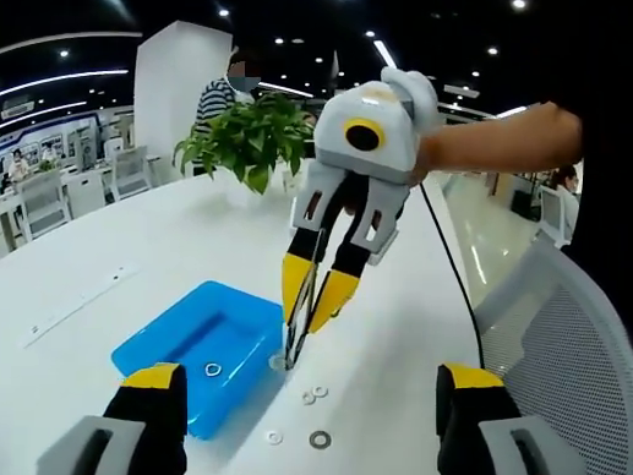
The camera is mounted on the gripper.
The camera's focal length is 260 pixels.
depth check: the point at (222, 54) beyond the point at (353, 228)? Yes
Which one is more distant from the lens: the point at (518, 354) or the point at (121, 360)? The point at (518, 354)
Is the point at (127, 279) more distant from the camera than 800 mm? No
Tell which is farther away: the point at (185, 60) or the point at (309, 459). The point at (185, 60)
Could you work out the distance between the point at (127, 279) and the point at (518, 354)? 627 mm
Please determine how far apart the point at (121, 360) and the point at (353, 228) are. 252 mm
